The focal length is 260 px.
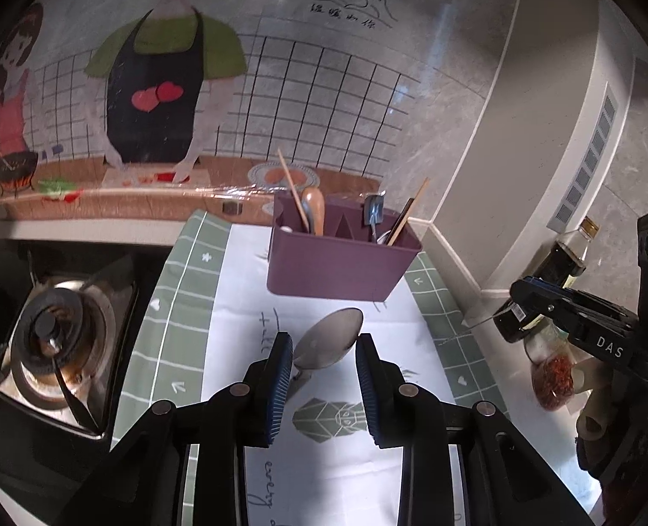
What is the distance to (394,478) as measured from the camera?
189 mm

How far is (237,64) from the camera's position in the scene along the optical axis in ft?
0.885

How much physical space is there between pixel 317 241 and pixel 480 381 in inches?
11.81

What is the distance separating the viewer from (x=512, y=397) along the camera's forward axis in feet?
0.956

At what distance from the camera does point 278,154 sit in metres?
0.378

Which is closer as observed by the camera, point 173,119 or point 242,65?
point 242,65

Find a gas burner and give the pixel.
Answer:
[60,336]

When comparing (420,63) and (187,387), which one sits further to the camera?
(420,63)

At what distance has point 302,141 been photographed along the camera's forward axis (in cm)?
37.1

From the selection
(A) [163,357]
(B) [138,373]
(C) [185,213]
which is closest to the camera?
(B) [138,373]

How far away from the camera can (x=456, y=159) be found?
0.430 meters

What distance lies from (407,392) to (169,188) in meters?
0.441

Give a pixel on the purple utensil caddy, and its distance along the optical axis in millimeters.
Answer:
(343, 263), 315 millimeters

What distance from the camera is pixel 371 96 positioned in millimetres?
336

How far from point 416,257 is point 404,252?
18.6 centimetres

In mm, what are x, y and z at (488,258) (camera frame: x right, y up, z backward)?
(271, 10, -374)

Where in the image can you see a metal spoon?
[328,340]

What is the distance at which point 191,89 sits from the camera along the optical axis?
27.6 cm

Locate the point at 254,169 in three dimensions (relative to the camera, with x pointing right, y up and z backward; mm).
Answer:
(-109, 148, -387)

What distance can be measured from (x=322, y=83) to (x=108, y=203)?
405mm
